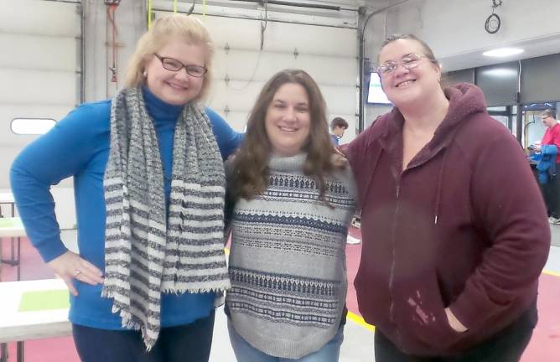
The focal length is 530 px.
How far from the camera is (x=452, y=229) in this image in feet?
4.83

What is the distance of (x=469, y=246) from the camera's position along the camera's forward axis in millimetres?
1495

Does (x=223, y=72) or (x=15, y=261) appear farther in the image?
(x=223, y=72)

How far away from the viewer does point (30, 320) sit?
70.6 inches

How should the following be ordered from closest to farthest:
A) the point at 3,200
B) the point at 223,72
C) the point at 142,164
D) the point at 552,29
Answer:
the point at 142,164 → the point at 3,200 → the point at 552,29 → the point at 223,72

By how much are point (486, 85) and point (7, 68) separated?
820cm

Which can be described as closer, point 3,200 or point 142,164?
point 142,164

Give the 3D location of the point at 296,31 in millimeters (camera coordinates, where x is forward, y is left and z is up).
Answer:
(9609, -297, 2716)

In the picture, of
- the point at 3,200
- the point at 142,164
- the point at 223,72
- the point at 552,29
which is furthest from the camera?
the point at 223,72

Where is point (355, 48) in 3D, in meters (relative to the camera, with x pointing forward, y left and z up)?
(10.09, -1.45, 2.53)

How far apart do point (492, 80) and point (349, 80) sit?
104 inches

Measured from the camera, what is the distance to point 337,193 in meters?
1.83

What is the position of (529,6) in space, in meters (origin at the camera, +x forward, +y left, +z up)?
(7.56, -3.56, 2.50)

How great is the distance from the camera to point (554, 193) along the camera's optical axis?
8516mm

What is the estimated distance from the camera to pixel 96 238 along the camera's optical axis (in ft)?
5.19

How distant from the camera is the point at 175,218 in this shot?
159 cm

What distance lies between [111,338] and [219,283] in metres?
0.36

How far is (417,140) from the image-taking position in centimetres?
164

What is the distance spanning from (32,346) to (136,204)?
99.3 inches

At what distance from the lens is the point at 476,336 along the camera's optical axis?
60.6 inches

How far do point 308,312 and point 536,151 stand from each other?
27.1 feet

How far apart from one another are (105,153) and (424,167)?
0.94 m
